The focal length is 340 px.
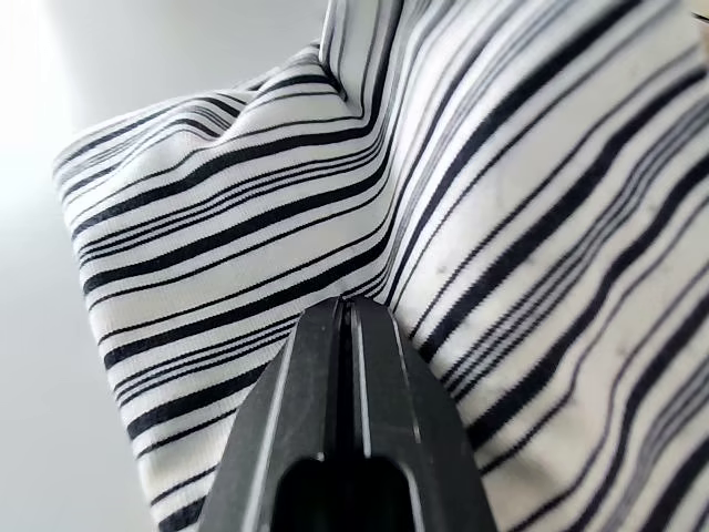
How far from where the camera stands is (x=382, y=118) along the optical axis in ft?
0.359

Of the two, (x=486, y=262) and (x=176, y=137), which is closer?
(x=486, y=262)

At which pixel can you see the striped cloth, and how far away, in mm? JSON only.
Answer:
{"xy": [533, 223], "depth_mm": 70}

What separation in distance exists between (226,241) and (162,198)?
0.026 metres

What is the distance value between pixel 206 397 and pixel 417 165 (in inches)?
3.27

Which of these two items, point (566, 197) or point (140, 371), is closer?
point (566, 197)

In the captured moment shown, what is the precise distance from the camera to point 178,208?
0.105 metres

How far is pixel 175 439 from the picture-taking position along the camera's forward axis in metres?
0.087

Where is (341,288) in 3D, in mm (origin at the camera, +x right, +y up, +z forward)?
(-3, -1, 104)

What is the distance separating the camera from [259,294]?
10.0cm

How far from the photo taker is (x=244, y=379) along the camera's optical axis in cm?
9.4

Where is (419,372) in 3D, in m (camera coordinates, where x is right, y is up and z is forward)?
(0.013, -0.017, 0.065)

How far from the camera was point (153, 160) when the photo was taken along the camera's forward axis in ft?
0.374

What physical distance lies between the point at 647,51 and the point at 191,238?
118 mm

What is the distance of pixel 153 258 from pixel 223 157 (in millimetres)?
39

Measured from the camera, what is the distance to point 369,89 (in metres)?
0.111

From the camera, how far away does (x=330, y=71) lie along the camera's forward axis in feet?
0.392
